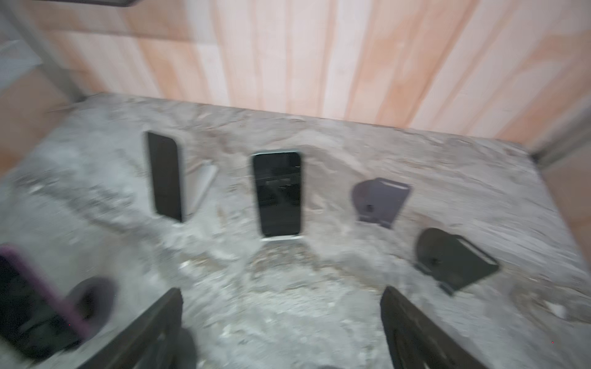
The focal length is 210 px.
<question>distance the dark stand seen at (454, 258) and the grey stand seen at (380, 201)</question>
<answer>11.3 cm</answer>
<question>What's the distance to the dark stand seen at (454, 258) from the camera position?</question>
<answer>27.6 cm</answer>
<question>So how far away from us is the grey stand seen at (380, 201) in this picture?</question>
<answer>33.0 cm</answer>
